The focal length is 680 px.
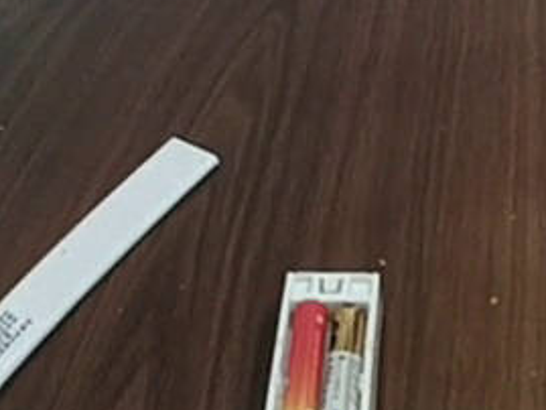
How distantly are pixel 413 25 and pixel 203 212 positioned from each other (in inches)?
6.12

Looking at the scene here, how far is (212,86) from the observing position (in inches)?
13.09

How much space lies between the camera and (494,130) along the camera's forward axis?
0.279 metres

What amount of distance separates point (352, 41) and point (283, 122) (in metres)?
0.069

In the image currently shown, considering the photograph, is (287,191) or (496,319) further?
(287,191)

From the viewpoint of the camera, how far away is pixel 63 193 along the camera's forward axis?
0.298 metres

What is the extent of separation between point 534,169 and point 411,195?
0.052 meters

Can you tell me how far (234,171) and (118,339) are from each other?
0.286ft

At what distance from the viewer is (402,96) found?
0.996 ft

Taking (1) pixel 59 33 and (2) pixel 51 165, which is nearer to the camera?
(2) pixel 51 165

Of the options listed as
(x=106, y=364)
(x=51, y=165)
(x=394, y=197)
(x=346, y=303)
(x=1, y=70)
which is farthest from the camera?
(x=1, y=70)

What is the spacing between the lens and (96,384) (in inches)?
8.92

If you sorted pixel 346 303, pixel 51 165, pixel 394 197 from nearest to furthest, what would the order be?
pixel 346 303 < pixel 394 197 < pixel 51 165

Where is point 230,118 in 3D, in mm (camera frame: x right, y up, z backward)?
(-20, 39, -312)

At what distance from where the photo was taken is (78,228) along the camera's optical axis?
275 millimetres

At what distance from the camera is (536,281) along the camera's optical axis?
0.728 ft

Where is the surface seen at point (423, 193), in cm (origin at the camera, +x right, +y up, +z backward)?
(5.8, 0.5, -26.0)

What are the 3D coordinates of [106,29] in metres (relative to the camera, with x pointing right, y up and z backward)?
(-0.101, 0.105, -0.396)

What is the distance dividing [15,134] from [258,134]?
0.437 ft

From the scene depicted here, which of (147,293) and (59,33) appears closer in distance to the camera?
(147,293)

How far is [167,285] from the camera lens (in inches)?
9.87

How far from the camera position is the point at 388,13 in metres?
0.357

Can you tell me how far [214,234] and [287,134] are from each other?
0.196 ft
